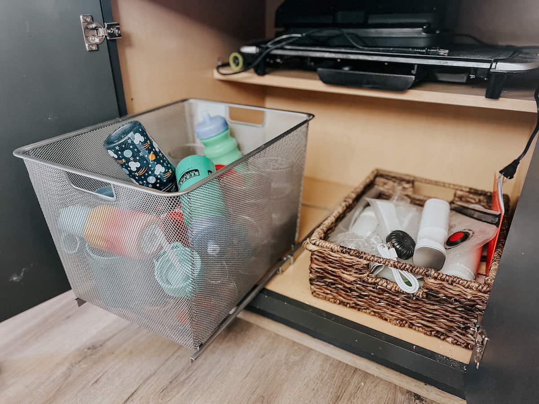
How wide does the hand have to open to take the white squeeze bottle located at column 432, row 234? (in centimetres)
5.2
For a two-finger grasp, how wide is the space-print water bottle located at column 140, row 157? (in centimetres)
7.0
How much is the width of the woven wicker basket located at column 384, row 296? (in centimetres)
31.9
